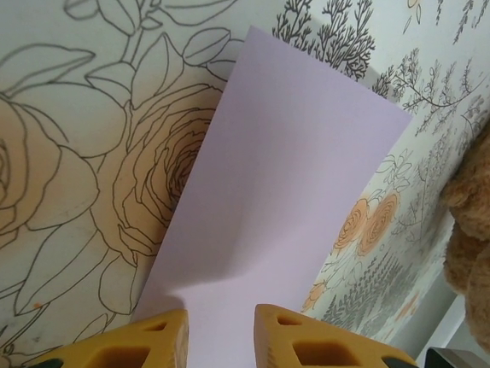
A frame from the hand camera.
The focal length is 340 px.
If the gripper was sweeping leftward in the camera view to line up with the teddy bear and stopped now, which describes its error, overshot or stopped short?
Overshot.

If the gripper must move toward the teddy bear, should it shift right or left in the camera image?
Right.

